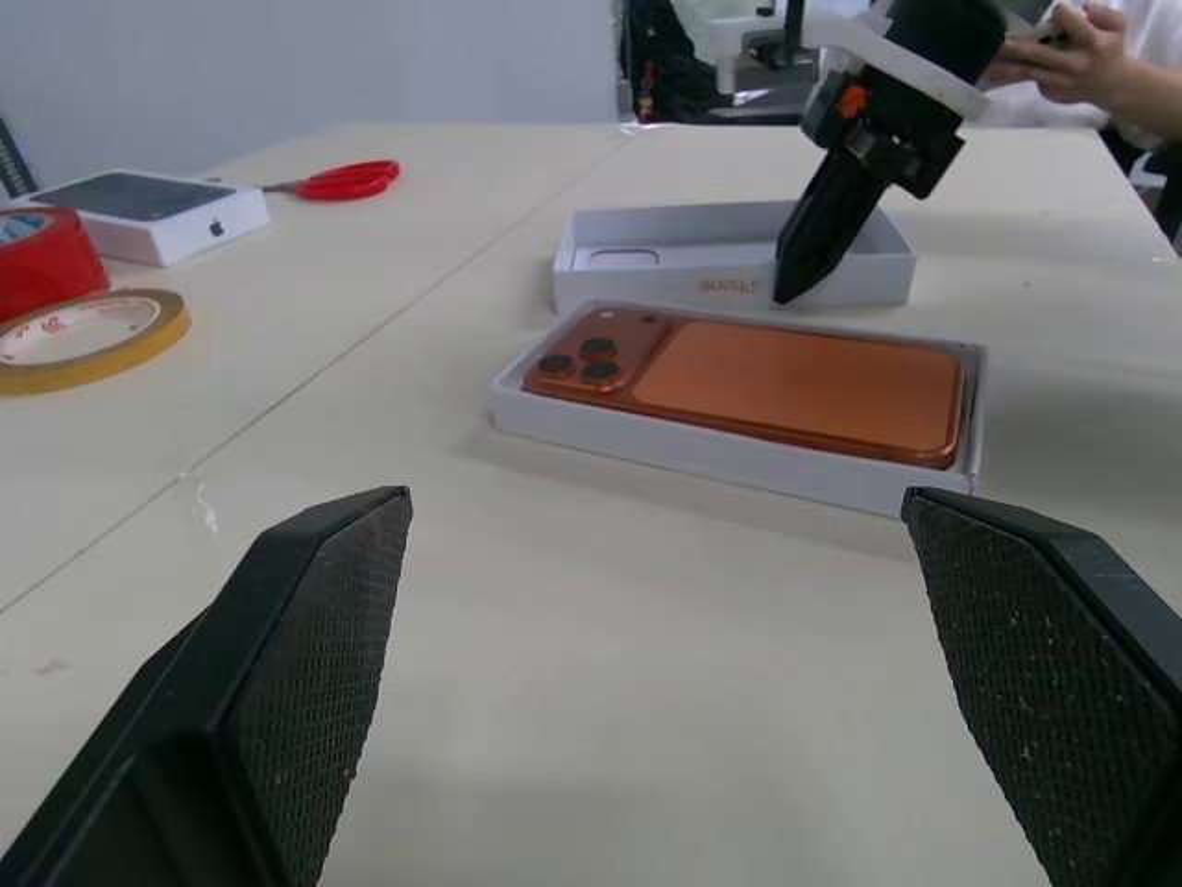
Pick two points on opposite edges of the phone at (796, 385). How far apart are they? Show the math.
Physical span: about 15.6 cm
Edges: (551, 347), (964, 411)
Span in pixels = sqrt((964 - 551)^2 + (411 - 347)^2) = 418 px
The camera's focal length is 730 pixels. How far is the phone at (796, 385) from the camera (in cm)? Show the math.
Depth = focal length * physical span / span in pixels = 730 * 15.6 / 418 = 27.2 cm
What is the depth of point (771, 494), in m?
0.25
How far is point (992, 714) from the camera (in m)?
0.08
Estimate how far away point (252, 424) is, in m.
0.31
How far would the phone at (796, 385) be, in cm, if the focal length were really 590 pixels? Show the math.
Depth = focal length * physical span / span in pixels = 590 * 15.6 / 418 = 22.0 cm
